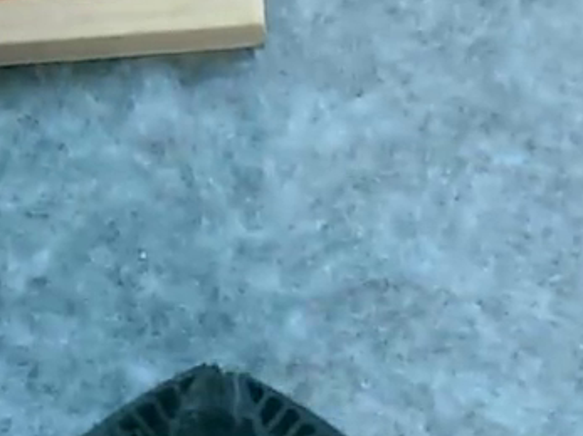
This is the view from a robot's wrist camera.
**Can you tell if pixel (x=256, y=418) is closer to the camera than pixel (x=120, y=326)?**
Yes

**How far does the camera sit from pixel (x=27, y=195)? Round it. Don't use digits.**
Fourteen centimetres

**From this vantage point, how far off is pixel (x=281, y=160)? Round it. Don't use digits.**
Fourteen centimetres

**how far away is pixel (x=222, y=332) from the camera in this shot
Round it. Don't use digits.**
Thirteen centimetres

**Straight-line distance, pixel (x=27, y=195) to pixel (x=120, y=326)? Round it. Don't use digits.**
Three centimetres

